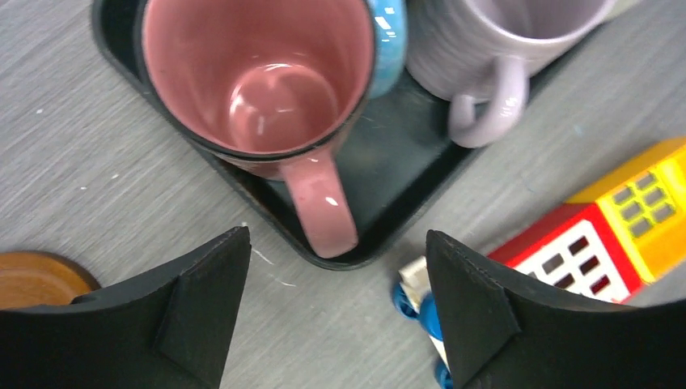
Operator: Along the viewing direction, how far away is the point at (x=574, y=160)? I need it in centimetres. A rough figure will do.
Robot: 26
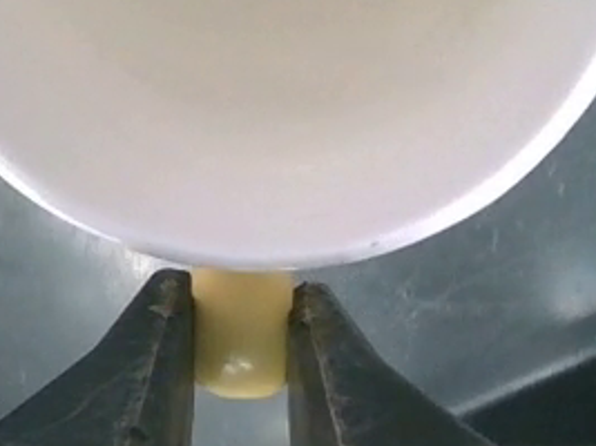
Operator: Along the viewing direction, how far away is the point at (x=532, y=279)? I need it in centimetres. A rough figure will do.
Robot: 24
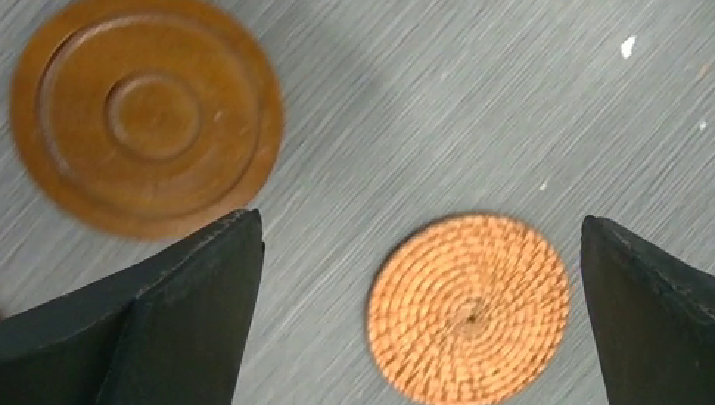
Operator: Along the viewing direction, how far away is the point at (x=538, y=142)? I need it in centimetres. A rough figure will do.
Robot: 31
